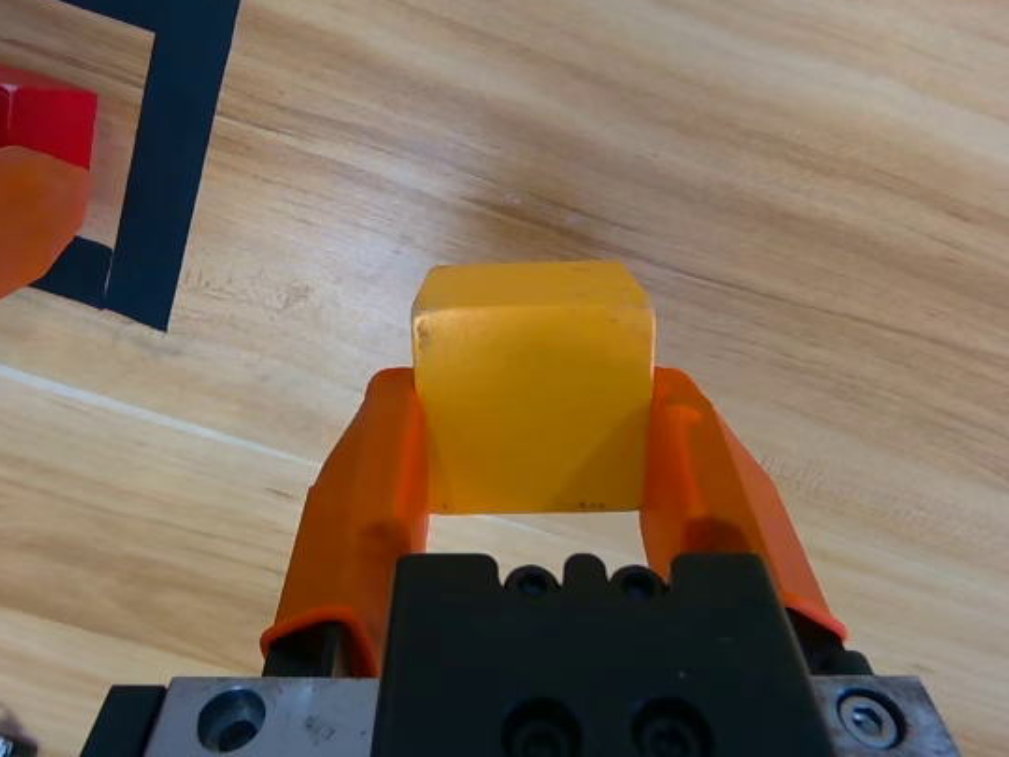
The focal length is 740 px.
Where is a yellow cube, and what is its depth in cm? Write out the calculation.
Pixel: (531, 352)
Edge pixels: (418, 389), (651, 385)
Size in pixels = sqrt((651 - 418)^2 + (389 - 385)^2) = 233 px
Physical size: about 4.1 cm
Depth = focal length * physical size / size in pixels = 740 * 4.1 / 233 = 13.0 cm
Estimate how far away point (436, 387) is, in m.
0.128
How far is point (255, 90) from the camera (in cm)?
20.1
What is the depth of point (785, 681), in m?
0.068
